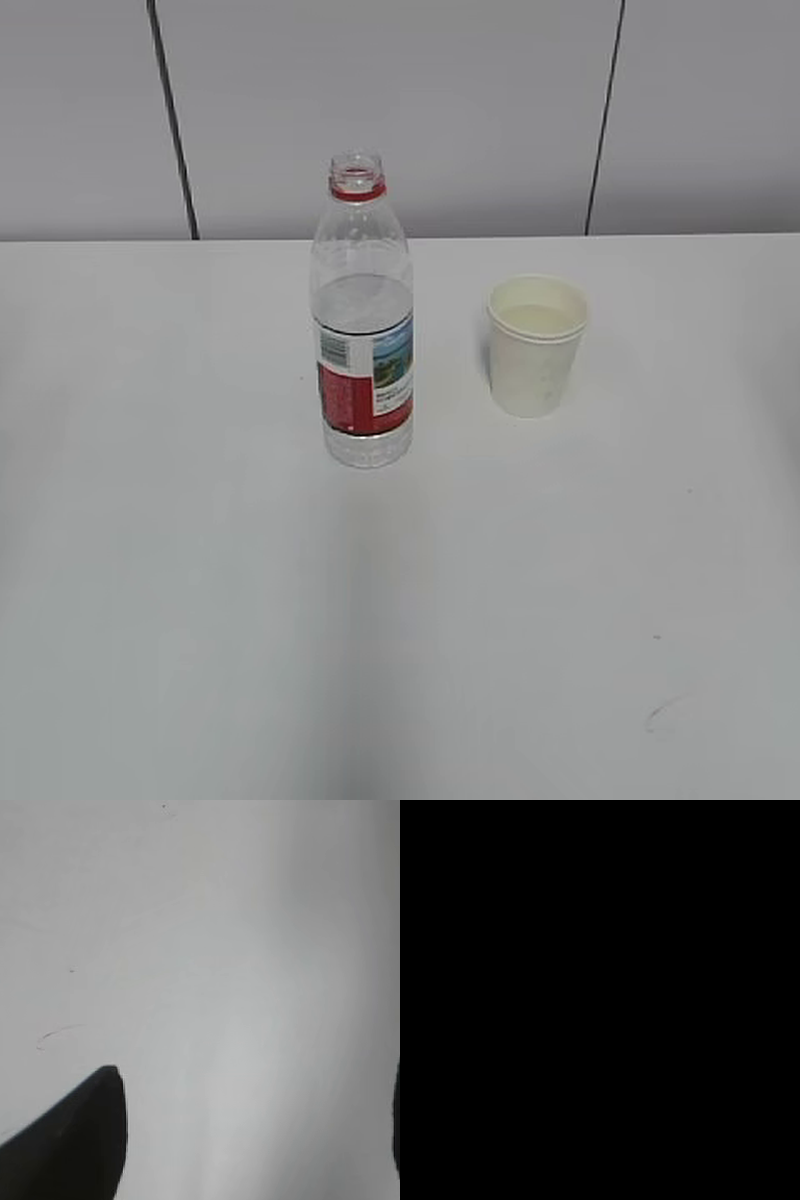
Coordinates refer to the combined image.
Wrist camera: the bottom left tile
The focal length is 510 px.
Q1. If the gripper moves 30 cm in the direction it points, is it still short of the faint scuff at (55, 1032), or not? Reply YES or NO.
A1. NO

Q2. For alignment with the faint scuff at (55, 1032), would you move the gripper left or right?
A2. left

